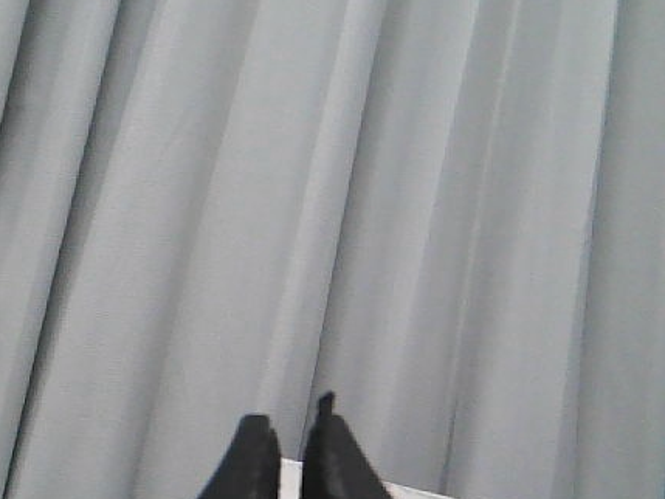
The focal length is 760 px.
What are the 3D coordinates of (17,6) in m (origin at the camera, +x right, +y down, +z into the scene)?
(-0.285, -0.220, 0.686)

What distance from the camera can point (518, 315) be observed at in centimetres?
77.6

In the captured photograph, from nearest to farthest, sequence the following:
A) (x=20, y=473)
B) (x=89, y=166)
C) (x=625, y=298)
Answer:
(x=20, y=473)
(x=89, y=166)
(x=625, y=298)

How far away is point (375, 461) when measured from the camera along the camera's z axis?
724 mm

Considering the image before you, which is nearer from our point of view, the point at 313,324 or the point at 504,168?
the point at 313,324

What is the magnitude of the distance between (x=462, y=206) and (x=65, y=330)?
1.334 ft

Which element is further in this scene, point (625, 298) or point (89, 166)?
point (625, 298)

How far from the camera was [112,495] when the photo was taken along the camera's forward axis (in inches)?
26.96

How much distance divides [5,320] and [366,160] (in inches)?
14.87

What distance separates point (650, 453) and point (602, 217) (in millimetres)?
248

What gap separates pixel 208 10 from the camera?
2.477 ft

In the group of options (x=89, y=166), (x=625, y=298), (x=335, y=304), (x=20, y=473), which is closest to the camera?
(x=20, y=473)

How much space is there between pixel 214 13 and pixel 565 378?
1.638 feet

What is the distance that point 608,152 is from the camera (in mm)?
831

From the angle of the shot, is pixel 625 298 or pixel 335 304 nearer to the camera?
pixel 335 304

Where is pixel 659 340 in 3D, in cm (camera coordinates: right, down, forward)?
(34.1, 9.5, 82.2)

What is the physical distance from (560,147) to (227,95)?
0.342m

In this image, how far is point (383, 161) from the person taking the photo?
0.783m

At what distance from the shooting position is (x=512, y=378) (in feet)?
2.520

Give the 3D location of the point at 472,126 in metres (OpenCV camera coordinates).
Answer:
(0.142, -0.126, 0.790)

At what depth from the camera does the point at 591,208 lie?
0.776 meters

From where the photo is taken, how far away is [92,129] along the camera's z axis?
28.81 inches

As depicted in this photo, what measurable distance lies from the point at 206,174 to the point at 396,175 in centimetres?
19.1
